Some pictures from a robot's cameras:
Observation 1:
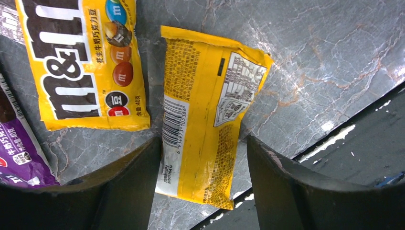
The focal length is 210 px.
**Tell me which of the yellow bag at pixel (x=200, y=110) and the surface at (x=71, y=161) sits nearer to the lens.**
The yellow bag at pixel (x=200, y=110)

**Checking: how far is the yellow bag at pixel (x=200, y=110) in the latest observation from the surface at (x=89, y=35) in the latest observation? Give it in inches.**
2.8 in

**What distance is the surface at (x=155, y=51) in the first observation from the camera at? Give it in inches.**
5.0 in

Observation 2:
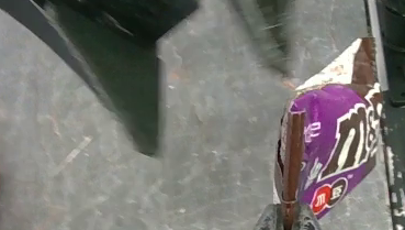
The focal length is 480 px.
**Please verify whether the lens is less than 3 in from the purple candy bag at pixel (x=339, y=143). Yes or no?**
No

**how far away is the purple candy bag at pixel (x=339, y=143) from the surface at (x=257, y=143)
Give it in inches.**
16.0 in

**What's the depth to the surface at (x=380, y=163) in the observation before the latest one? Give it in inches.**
6.2 in

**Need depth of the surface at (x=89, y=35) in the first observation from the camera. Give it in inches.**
4.0 in

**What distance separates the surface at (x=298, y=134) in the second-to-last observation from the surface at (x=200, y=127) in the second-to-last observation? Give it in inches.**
2.9 in

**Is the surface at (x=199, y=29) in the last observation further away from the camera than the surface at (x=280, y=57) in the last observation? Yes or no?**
Yes

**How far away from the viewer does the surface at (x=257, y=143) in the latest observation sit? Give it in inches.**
21.7 in

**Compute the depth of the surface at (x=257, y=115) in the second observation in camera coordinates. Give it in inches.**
22.7 in

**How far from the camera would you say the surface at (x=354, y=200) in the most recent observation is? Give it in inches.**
18.3 in

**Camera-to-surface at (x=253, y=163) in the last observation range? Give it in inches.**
21.1 in

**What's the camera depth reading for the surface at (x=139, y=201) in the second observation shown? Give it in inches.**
22.1 in

